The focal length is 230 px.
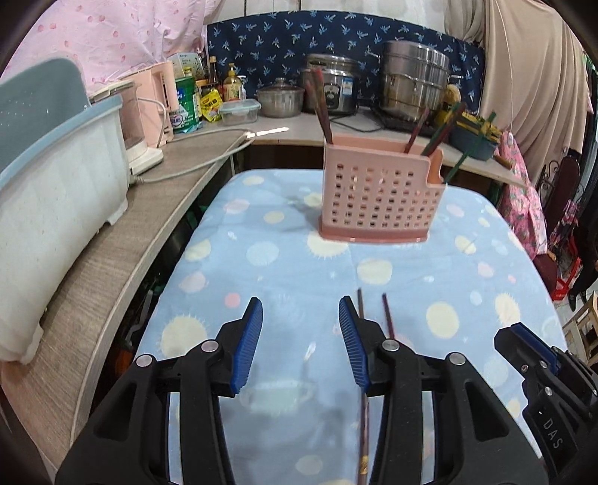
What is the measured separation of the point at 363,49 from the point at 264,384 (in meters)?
1.255

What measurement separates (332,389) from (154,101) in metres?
0.619

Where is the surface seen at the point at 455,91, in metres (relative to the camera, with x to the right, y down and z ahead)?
(0.669, -0.650, 0.659)

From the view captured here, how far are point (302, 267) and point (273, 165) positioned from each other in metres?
0.518

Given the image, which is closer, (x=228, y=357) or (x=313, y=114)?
(x=228, y=357)

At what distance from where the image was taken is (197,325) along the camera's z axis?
0.790ft

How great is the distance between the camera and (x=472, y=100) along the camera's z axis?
0.740 meters

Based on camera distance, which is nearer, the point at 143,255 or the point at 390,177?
the point at 143,255

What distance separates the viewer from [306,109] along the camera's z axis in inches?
32.66

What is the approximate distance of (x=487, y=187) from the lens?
71.1 centimetres

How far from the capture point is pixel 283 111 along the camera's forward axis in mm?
758

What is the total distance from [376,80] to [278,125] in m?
0.663

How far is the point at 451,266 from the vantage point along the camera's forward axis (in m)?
0.305

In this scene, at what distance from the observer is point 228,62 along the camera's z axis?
2.881 feet

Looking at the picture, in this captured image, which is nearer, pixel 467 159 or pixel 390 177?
pixel 390 177

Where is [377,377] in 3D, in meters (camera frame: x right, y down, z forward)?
(0.025, 0.044, 0.063)

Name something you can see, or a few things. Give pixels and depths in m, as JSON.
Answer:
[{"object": "pink perforated utensil holder", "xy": [378, 194], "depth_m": 0.290}, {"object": "rice cooker", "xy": [333, 89], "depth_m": 0.723}]

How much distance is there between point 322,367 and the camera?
0.211 m
